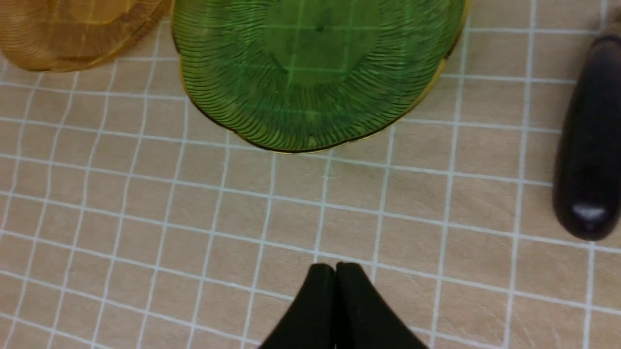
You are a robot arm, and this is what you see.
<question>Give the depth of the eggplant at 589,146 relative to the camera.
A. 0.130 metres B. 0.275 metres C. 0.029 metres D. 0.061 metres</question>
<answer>B</answer>
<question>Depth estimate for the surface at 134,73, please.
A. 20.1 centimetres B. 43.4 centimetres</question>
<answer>B</answer>
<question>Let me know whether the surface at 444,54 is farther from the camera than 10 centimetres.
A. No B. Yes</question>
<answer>B</answer>
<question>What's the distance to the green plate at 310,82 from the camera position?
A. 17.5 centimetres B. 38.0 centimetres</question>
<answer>B</answer>
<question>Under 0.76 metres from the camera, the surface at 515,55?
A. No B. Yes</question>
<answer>B</answer>
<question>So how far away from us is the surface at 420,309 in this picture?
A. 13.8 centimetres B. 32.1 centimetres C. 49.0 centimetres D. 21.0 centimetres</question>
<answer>B</answer>
